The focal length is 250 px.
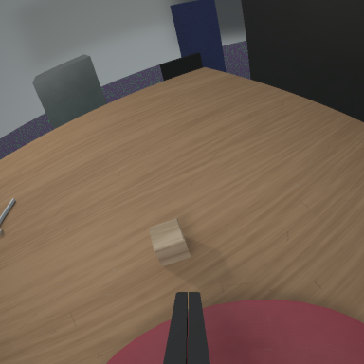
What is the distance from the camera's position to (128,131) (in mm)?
431

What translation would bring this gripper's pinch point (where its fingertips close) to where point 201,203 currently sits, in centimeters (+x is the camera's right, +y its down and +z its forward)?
(1.7, -4.2, 13.0)

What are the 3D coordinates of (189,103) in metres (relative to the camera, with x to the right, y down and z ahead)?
(0.013, -0.149, 0.467)

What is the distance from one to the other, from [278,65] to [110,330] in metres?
0.711

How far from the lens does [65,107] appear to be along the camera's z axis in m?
1.605

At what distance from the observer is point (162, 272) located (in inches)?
8.20

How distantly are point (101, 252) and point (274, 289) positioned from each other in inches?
6.50

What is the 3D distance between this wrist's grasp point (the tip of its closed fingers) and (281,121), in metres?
0.310

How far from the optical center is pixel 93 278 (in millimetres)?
215

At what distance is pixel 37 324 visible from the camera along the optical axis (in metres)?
0.184

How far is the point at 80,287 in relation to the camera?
210mm

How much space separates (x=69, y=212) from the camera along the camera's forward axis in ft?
0.979

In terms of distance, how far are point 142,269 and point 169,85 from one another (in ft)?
1.566

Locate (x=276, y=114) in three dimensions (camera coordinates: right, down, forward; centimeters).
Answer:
(15.0, -10.8, 37.3)

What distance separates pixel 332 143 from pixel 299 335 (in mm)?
250

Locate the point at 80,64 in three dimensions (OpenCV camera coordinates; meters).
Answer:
(-0.701, -0.801, 1.498)

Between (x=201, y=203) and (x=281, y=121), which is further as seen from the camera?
(x=281, y=121)

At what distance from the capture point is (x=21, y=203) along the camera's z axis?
0.339 meters

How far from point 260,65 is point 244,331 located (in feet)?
2.403

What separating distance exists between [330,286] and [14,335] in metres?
0.286

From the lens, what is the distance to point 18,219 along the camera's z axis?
0.310m
